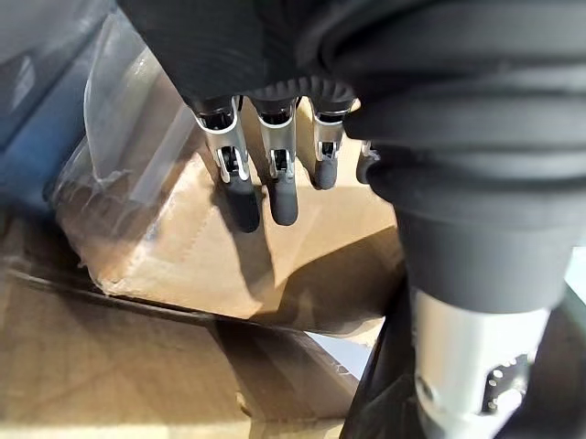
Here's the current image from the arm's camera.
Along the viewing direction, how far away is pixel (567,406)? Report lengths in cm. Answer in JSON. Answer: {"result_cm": 9.8}
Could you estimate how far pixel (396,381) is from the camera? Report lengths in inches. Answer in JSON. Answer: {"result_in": 5.5}
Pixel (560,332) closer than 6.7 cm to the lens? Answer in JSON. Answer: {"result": false}
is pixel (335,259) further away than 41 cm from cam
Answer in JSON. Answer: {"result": false}
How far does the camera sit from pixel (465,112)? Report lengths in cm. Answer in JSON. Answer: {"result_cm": 4.3}
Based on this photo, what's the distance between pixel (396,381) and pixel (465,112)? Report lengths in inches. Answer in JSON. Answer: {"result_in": 5.3}
